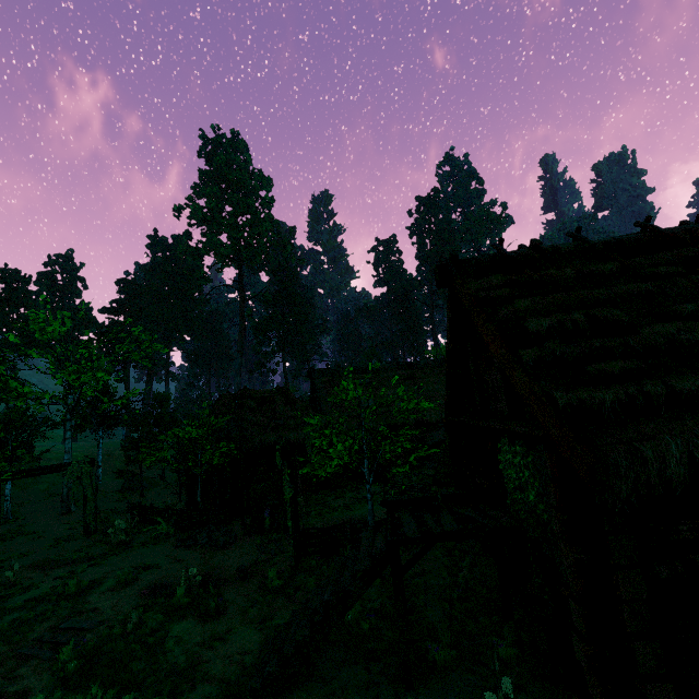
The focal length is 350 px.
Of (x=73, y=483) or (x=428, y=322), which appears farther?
(x=428, y=322)

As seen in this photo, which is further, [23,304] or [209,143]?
[209,143]

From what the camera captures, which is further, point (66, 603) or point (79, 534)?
point (79, 534)

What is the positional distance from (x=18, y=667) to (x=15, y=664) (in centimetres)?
19

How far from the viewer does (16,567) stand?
11852mm

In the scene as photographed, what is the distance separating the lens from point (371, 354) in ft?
145

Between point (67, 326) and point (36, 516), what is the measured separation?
1272 cm

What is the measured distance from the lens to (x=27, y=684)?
6.61 metres

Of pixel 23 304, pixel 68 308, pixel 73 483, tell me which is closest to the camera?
pixel 73 483

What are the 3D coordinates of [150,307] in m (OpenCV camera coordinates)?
(-32.15, -6.78, 56.38)

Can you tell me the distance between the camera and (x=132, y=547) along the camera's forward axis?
14.0 m

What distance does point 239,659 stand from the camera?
258 inches

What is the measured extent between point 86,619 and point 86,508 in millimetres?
11206

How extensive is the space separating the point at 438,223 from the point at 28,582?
69.1 m

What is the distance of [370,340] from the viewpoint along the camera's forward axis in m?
68.5

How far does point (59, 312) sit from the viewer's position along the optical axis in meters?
24.9

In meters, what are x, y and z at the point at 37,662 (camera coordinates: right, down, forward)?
(-6.46, 6.49, 7.25)

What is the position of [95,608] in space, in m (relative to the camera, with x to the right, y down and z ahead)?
(-6.75, 6.90, 9.30)

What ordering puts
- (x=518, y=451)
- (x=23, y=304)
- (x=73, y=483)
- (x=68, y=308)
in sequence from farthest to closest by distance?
(x=68, y=308), (x=23, y=304), (x=73, y=483), (x=518, y=451)

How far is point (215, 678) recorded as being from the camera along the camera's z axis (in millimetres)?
6176

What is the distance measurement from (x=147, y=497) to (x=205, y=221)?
44.8 metres

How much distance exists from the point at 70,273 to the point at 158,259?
1347cm

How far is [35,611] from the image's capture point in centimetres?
952
